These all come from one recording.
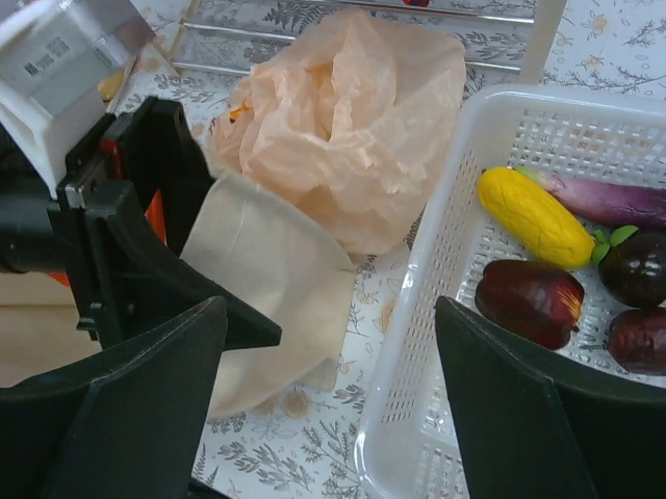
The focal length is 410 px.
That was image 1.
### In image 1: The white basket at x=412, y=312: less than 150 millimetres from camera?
nope

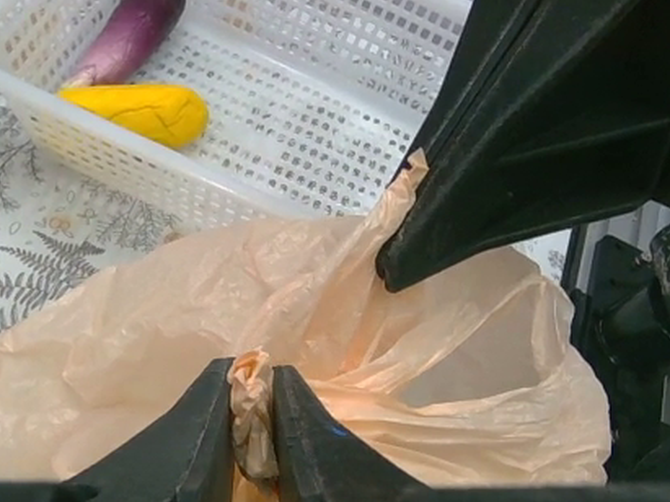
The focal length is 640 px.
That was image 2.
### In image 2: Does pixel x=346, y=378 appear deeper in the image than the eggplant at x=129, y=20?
nope

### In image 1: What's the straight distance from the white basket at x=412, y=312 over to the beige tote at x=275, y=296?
113 millimetres

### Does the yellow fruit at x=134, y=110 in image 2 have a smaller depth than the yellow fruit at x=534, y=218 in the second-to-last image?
nope

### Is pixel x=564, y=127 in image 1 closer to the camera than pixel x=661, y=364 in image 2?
yep

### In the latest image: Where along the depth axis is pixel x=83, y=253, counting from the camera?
416 millimetres

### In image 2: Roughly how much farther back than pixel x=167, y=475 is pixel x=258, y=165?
421 millimetres

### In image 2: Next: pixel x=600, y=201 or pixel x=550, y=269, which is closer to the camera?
pixel x=600, y=201

